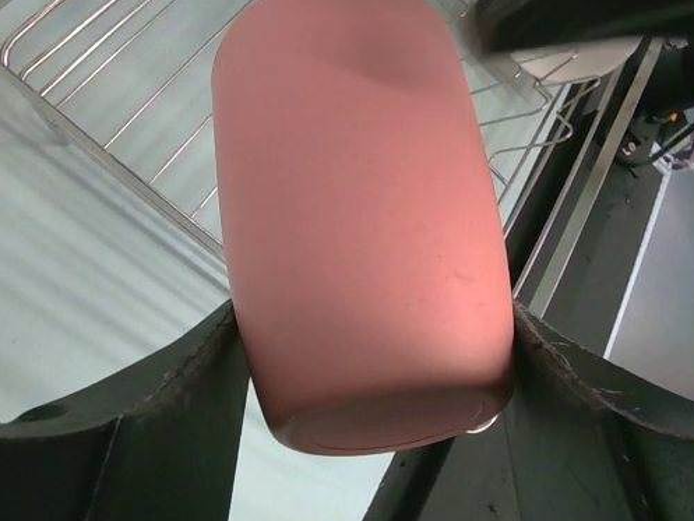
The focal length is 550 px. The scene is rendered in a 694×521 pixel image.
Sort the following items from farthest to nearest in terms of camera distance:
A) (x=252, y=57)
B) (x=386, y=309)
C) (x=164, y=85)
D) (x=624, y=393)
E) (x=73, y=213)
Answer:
1. (x=164, y=85)
2. (x=73, y=213)
3. (x=252, y=57)
4. (x=386, y=309)
5. (x=624, y=393)

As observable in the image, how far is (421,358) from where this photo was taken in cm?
10.4

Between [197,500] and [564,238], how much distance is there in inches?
18.22

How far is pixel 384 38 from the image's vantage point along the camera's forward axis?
13.2cm

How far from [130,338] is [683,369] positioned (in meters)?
0.56

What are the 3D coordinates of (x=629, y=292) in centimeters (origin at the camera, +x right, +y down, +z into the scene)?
(28.9, 3.3, 53.9)

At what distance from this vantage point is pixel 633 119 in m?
0.56

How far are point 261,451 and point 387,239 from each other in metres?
0.29

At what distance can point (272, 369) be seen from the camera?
112 millimetres

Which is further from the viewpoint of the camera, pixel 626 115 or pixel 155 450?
pixel 626 115

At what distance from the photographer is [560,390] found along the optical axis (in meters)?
0.09

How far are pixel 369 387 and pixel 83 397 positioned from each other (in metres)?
0.05

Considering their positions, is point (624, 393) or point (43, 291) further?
point (43, 291)

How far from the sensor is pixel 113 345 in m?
0.32

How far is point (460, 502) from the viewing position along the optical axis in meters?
0.42

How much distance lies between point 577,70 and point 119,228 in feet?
1.21

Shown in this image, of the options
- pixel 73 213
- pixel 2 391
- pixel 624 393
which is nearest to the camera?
pixel 624 393

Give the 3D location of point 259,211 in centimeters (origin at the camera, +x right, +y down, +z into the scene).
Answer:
(-1.9, -1.1, 12.1)

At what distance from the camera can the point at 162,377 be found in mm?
94

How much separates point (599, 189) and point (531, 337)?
18.68 inches

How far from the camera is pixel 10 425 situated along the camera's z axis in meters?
0.07

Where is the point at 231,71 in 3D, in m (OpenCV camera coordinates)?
(-0.030, -0.049, 0.143)
